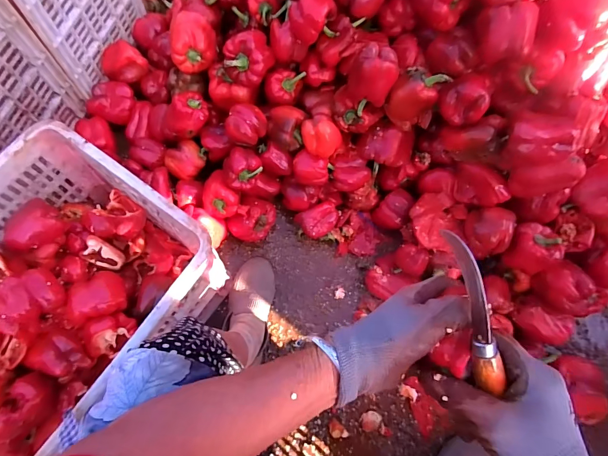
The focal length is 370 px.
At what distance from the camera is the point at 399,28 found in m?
0.72

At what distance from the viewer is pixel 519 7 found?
0.59m

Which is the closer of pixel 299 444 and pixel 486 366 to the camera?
pixel 486 366

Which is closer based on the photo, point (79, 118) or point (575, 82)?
point (575, 82)

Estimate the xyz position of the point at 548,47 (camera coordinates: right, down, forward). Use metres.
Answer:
(0.386, -0.285, 0.638)

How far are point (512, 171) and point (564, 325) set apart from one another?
325 mm

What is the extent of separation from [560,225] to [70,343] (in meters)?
0.94

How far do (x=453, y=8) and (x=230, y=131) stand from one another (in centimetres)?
44.0

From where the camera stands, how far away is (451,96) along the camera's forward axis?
661mm

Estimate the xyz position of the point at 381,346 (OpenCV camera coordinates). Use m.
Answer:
(0.059, 0.093, 0.289)

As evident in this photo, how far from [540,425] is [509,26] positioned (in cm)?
57.1

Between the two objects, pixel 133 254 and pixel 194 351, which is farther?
pixel 133 254

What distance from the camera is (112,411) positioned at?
0.28 m

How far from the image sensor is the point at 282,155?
774 mm

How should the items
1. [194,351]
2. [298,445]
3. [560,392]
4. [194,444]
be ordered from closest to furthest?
1. [194,444]
2. [560,392]
3. [194,351]
4. [298,445]

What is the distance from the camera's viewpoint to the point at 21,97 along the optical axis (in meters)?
0.69

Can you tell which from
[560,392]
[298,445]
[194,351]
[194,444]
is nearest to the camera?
[194,444]

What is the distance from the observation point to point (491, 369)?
0.28m

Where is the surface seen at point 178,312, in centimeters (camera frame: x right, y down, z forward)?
(-20.8, 14.0, 59.3)

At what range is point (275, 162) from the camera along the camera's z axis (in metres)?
0.78

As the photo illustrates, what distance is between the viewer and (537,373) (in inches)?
10.99

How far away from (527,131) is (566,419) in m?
0.49

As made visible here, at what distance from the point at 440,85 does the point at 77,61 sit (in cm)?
73.5
